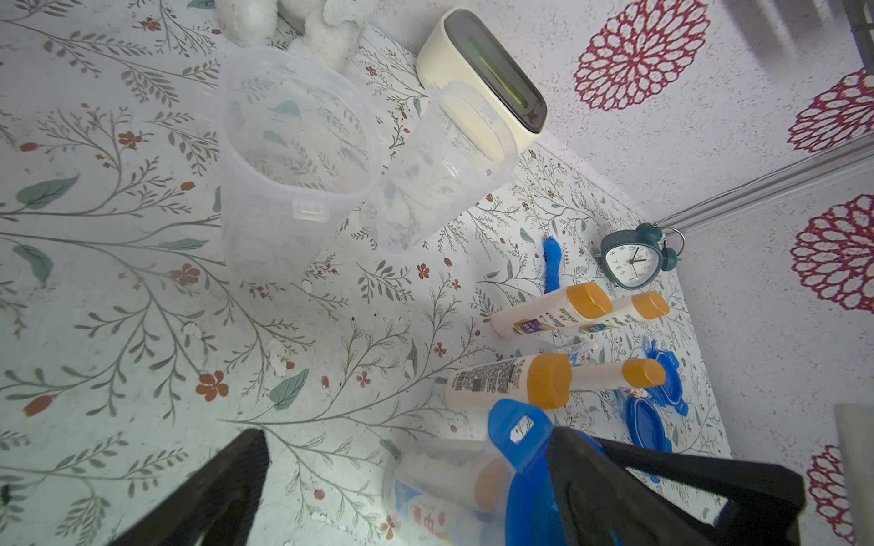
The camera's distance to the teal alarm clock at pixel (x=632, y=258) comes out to 20.0 inches.
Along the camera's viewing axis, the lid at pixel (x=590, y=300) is 11.0 inches out.
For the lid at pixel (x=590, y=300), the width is 1.3 inches.
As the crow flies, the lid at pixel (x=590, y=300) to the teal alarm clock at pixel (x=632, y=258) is 12.2 inches.
